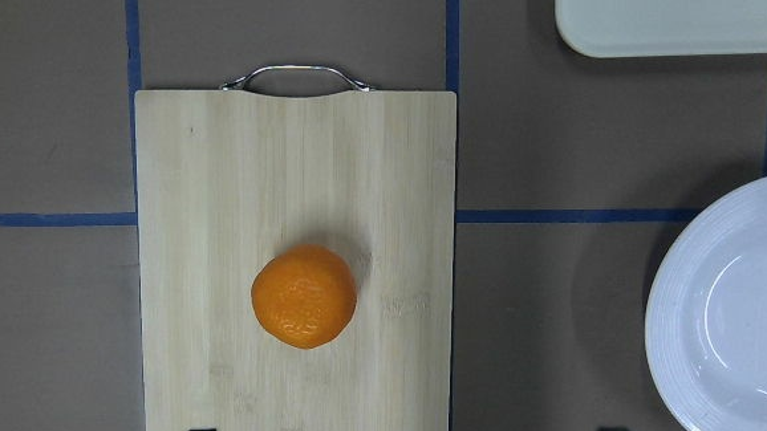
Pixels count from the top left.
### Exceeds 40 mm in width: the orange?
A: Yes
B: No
A

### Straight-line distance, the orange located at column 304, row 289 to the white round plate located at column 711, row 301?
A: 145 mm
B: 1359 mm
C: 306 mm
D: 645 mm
C

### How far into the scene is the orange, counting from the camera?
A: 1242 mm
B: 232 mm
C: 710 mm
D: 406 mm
D

